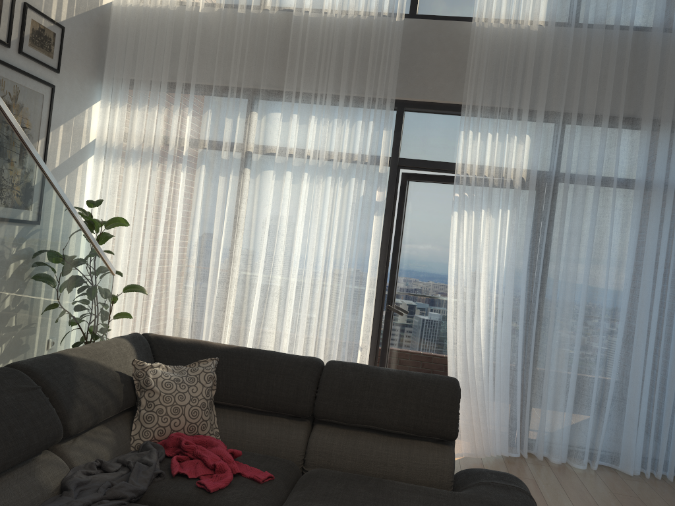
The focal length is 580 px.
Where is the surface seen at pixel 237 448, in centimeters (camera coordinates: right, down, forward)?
(-44, 87, 259)

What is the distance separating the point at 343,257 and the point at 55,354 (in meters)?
2.47

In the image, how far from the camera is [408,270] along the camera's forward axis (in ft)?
15.4

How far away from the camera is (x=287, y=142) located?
4.38 m

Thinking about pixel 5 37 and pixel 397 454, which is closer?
pixel 397 454

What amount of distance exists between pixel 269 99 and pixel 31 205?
2.49 m

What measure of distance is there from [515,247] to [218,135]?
2.38 meters

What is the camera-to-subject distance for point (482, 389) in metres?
3.91

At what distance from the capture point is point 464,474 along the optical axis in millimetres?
2658

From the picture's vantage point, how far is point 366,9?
4293 mm

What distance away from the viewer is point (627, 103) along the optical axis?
4151mm

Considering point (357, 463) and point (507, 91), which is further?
point (507, 91)

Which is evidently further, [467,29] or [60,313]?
[467,29]

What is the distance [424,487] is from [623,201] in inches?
109

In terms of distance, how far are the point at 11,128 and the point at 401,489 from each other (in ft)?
6.60

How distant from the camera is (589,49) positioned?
13.5 feet

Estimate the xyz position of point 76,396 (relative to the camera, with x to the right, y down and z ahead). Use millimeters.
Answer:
(-954, 523, 2134)

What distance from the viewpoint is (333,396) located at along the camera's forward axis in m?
2.64

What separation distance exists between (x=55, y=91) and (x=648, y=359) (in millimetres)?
4528

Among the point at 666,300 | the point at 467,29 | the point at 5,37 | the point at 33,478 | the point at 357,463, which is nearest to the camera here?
the point at 33,478

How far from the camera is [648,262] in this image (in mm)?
3955

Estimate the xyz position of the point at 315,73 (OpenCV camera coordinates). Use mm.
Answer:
(-165, -1338, 4355)

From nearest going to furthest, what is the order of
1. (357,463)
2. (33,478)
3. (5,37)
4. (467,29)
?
(33,478) → (357,463) → (5,37) → (467,29)
